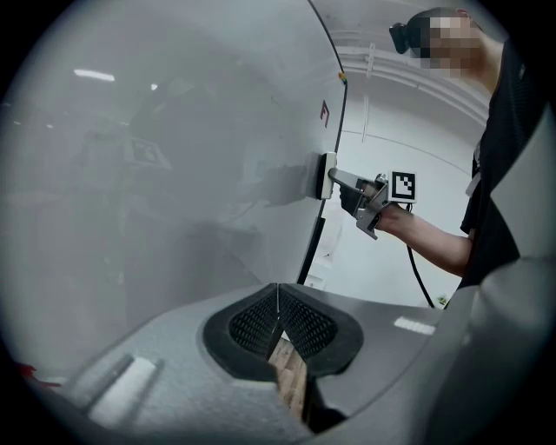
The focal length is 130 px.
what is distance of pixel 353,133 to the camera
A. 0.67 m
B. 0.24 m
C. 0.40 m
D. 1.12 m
D.
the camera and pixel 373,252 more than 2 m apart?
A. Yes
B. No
B.
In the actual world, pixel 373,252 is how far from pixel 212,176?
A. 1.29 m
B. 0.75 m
A.
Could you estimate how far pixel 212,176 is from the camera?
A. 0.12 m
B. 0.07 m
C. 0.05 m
A.
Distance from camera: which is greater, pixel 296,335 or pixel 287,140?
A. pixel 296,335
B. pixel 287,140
B.
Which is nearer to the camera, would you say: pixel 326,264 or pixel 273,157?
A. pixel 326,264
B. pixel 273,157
B.
